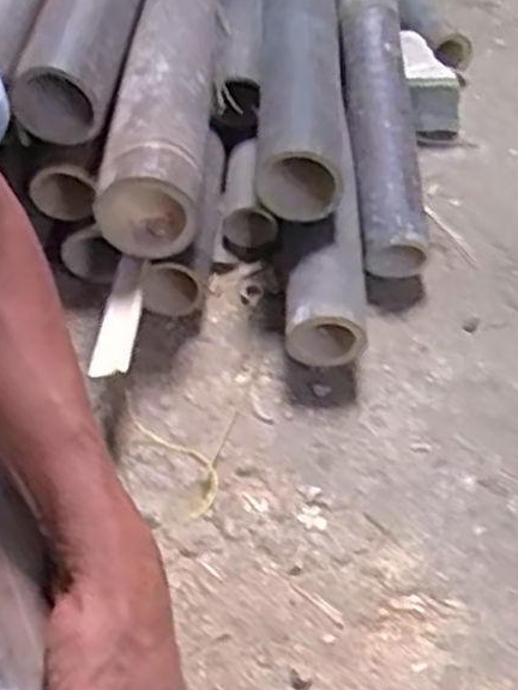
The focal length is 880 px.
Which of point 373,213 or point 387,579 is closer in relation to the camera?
point 387,579

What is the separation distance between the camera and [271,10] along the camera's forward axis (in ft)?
2.948

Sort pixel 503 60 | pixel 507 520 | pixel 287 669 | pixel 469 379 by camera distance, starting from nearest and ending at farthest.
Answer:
pixel 287 669 < pixel 507 520 < pixel 469 379 < pixel 503 60

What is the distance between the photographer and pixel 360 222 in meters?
0.795

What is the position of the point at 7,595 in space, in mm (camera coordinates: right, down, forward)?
(-120, 120, 428)

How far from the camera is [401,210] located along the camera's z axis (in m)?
0.780

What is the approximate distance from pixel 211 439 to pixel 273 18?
0.445 m

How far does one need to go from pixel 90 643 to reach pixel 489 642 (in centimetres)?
32.2

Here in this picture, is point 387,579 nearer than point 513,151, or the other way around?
point 387,579

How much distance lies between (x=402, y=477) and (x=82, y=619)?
34.7cm

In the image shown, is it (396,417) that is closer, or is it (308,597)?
(308,597)

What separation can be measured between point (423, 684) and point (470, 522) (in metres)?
0.132

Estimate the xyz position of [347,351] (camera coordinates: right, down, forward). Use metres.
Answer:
(0.073, 0.006, 0.727)

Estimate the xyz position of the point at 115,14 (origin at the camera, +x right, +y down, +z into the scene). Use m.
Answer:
(-0.120, -0.279, 0.754)

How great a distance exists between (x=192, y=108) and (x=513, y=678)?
0.506 meters

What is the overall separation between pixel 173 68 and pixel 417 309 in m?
0.303

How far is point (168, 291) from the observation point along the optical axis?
772 millimetres

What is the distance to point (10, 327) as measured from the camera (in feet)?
1.354

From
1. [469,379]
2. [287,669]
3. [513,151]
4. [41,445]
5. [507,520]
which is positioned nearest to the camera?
[41,445]

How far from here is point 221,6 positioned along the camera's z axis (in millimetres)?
921

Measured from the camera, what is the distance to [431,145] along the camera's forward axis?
95.1 cm

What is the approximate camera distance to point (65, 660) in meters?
0.394

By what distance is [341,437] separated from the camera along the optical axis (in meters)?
0.709
